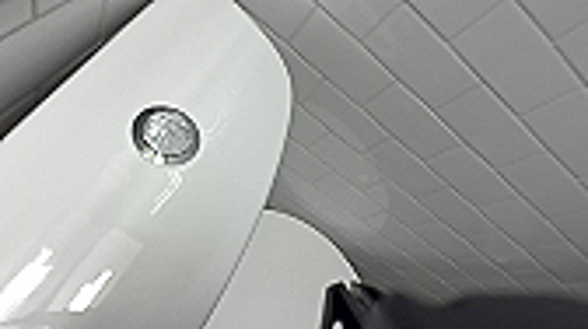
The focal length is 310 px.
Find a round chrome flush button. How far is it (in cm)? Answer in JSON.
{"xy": [166, 134], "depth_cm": 27.5}
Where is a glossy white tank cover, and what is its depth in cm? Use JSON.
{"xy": [124, 232], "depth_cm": 23.3}
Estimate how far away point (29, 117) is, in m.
0.228
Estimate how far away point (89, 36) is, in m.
0.285
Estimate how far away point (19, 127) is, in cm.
22.2
